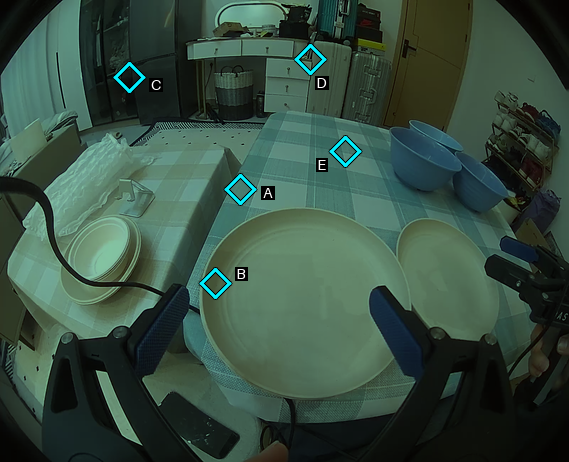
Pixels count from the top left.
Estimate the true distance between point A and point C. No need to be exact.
2571 mm

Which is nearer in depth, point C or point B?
point B

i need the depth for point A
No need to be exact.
388 mm

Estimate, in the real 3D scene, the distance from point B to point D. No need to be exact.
2067 mm

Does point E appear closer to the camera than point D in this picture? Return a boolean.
true

